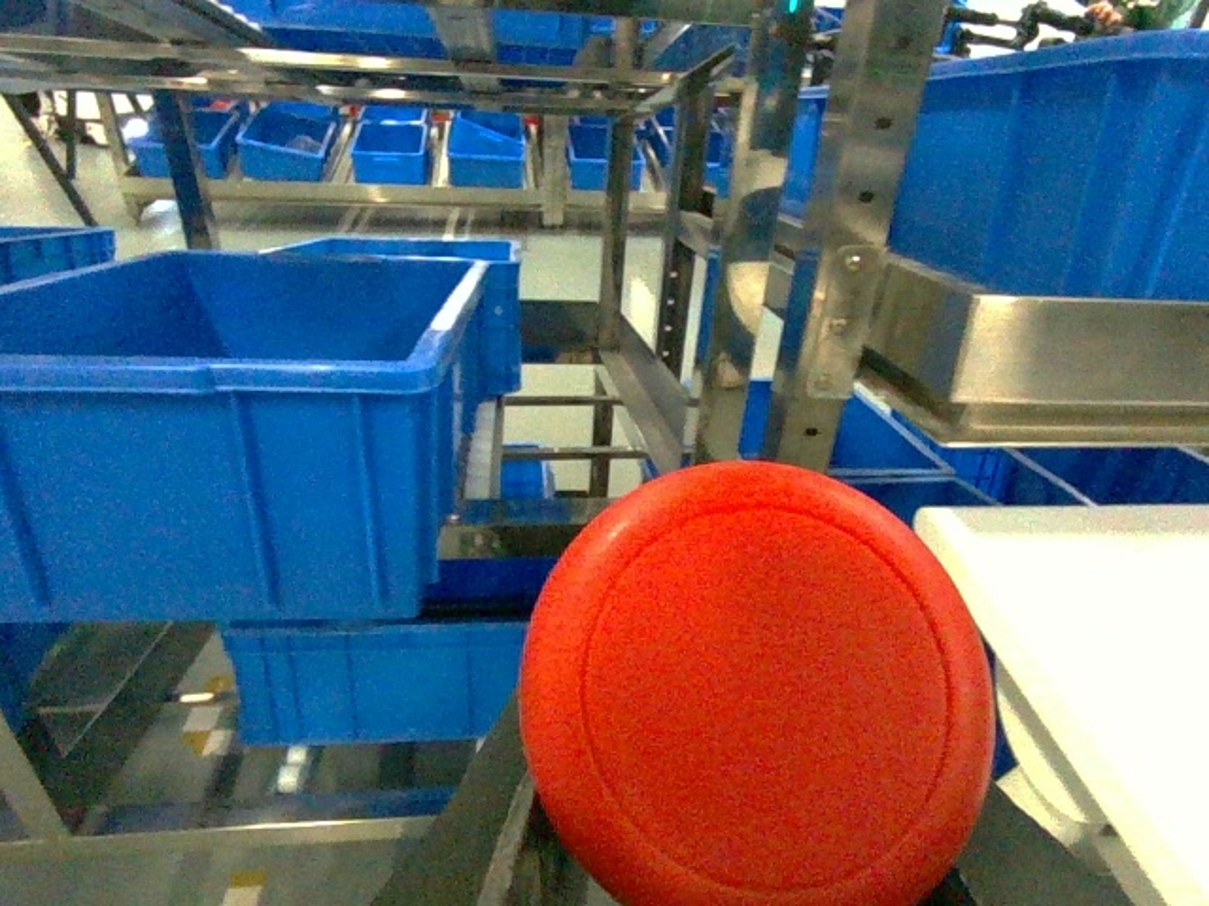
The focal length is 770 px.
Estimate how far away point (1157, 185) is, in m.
0.459
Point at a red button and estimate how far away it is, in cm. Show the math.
Pixel: (758, 684)
Opposite edges: (522, 684), (988, 684)
Size in the image = 988 - 522 = 466 px
Physical size ~ 4.0 cm
Depth = focal length * physical size / size in the image = 770 * 4.0 / 466 = 6.6 cm
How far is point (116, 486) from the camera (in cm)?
43.0
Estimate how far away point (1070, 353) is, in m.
0.487
